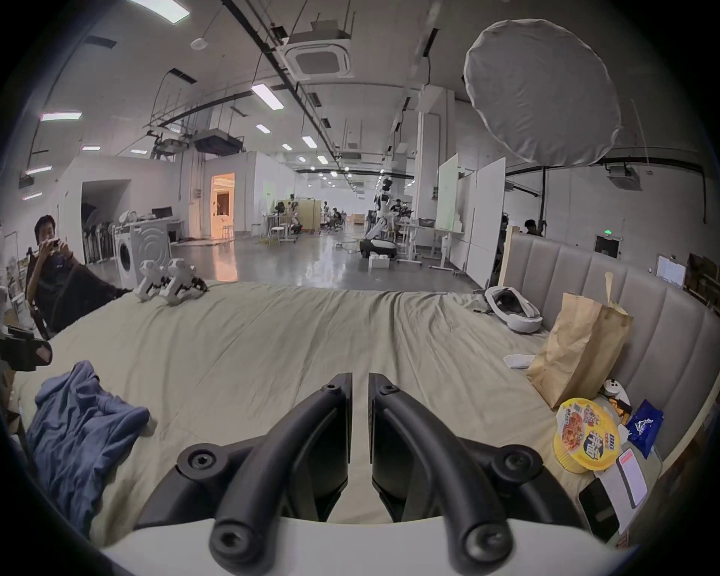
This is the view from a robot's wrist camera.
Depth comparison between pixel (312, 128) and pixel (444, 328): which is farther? pixel (312, 128)
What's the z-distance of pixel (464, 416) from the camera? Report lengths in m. 0.33
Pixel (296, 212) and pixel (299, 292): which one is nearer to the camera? pixel (299, 292)
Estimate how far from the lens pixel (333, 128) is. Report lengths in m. 6.04
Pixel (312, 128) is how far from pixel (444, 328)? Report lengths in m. 7.56
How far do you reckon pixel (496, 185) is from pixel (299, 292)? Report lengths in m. 2.69
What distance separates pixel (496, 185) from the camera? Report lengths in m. 2.14
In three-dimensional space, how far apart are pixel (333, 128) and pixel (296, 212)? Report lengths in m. 3.29
